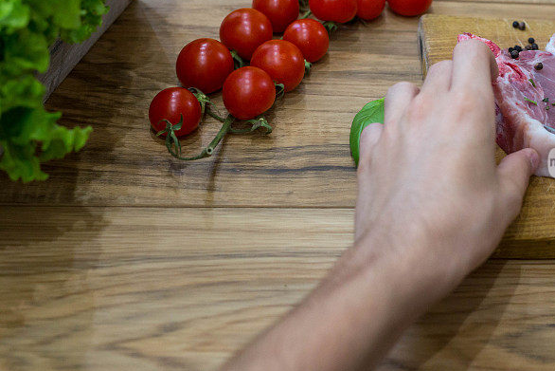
i need the depth for the cherry tomato at x=204, y=64
[A] 108.3 cm
[B] 55.4 cm
[C] 211.6 cm
[B]
From the camera, how far is the wooden crate?
[A] 28.9 cm
[B] 260.2 cm
[C] 60.1 cm
[D] 125.0 cm
[C]
The surface at x=318, y=153 is how far from the camera?
[A] 117.7 cm
[B] 54.1 cm
[B]
Let me know the depth of the surface at x=229, y=31.
[A] 41.2 cm
[B] 58.1 cm
[C] 20.7 cm
[D] 29.2 cm
[B]
Camera-to-surface at x=240, y=184 range?
[A] 98.9 cm
[B] 52.1 cm
[B]
Could you work out the distance between the wooden crate at x=115, y=6 and the cherry tomato at x=204, y=64?
[A] 9.3 cm
[B] 6.1 cm
[A]
